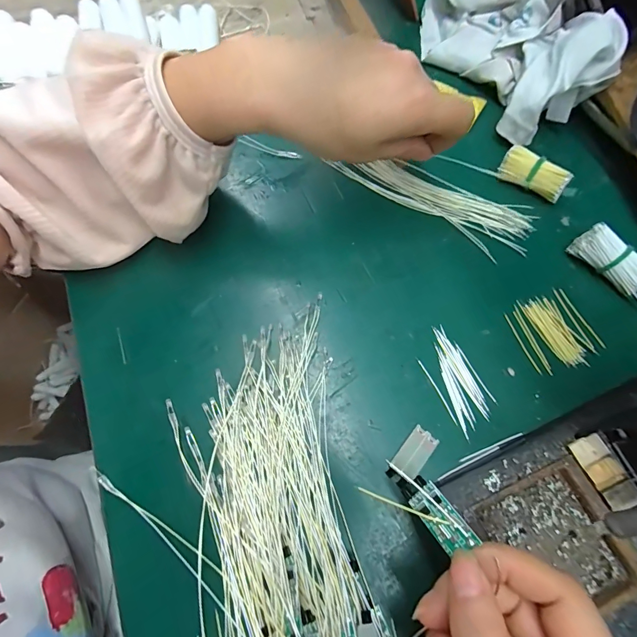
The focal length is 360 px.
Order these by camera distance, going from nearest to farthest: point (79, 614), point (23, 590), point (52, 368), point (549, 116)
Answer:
point (23, 590) < point (79, 614) < point (549, 116) < point (52, 368)

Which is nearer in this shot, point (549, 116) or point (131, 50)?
point (131, 50)

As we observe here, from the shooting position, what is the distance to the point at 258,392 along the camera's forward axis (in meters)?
0.233

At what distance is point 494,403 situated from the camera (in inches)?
9.25

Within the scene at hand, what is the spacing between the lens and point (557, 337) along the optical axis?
248 millimetres

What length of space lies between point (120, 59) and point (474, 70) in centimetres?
29.8

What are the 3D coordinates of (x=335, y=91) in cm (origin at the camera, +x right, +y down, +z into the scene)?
(0.9, -12.1, 19.3)

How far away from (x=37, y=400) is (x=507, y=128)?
116.3cm

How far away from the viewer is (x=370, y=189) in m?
0.302

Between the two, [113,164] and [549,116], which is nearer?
[113,164]

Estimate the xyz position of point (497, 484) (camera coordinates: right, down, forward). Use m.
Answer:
(0.102, 0.095, 0.207)

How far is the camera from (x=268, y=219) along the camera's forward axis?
0.296 metres

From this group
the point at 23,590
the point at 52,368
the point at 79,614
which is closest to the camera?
the point at 23,590

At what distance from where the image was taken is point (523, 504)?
21.1 centimetres

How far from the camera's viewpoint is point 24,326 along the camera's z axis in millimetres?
886

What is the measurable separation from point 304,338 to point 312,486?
0.309 feet

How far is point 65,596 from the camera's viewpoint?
22.0 cm

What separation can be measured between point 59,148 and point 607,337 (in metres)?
0.373

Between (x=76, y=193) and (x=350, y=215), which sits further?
(x=350, y=215)

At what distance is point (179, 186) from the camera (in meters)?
0.227

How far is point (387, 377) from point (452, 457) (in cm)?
6.2

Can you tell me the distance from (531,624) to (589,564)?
7.6 centimetres

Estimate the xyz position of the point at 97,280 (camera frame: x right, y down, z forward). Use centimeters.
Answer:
(-16.8, -2.9, 27.5)
